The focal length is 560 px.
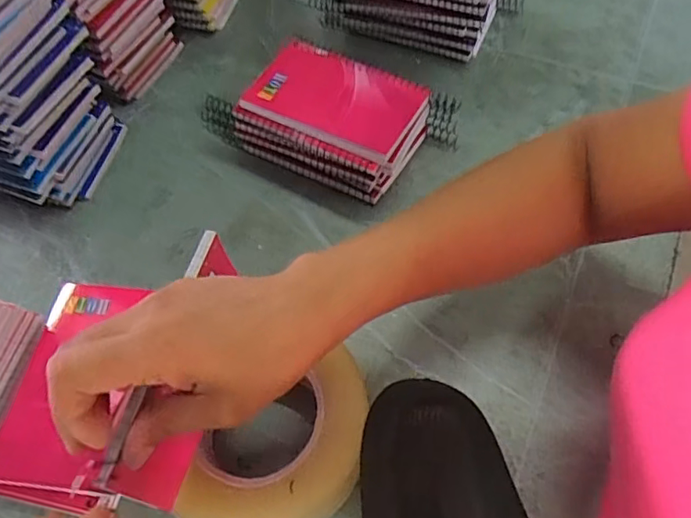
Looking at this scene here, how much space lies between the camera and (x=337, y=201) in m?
0.459

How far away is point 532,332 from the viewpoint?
1.294 ft

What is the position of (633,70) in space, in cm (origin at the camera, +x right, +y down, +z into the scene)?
(26.9, -17.5, 52.0)

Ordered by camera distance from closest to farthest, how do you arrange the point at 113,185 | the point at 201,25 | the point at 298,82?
1. the point at 298,82
2. the point at 113,185
3. the point at 201,25

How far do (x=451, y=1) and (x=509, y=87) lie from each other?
0.300 ft

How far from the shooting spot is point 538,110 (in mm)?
498

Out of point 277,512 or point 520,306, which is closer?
point 277,512

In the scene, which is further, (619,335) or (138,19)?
(138,19)

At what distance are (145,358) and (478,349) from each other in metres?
0.247

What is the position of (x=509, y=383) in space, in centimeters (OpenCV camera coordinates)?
(11.1, 8.4, 37.8)

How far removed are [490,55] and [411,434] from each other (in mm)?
381

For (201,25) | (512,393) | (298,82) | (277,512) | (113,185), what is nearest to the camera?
(277,512)

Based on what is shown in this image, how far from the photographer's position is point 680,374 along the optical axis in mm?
219

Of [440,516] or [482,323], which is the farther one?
[482,323]

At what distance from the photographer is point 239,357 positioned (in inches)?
8.90

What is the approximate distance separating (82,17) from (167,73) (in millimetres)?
107

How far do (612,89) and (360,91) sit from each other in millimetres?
245

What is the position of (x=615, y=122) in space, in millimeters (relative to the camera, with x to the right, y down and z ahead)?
(151, -77, 313)

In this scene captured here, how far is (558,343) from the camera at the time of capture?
0.387 meters

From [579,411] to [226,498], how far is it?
227 mm

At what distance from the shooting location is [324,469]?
0.313 m

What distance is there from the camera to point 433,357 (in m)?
0.389

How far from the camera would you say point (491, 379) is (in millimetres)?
380
